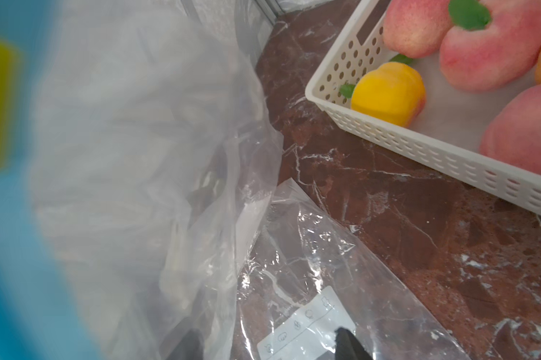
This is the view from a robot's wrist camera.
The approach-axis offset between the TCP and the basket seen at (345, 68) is 30 centimeters.
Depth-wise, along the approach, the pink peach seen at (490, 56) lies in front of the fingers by 18 centimeters.
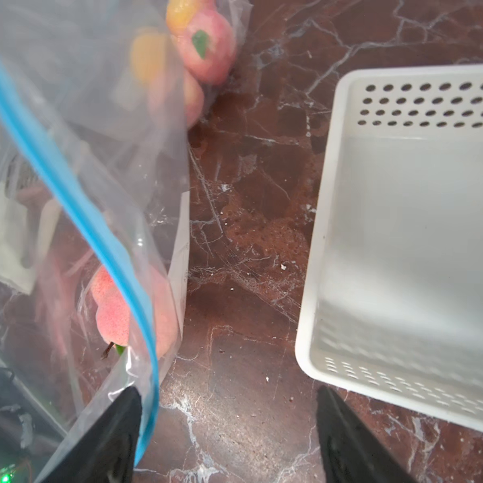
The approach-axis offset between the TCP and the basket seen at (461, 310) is 14 centimeters.
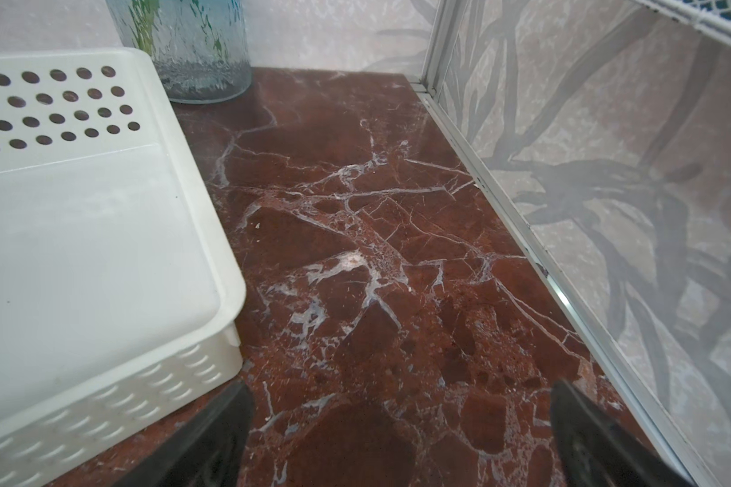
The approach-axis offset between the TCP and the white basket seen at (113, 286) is 10 centimeters.
